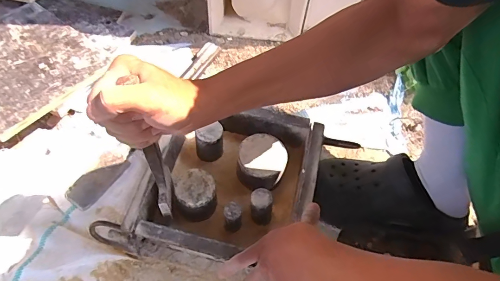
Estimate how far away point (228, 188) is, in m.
0.491
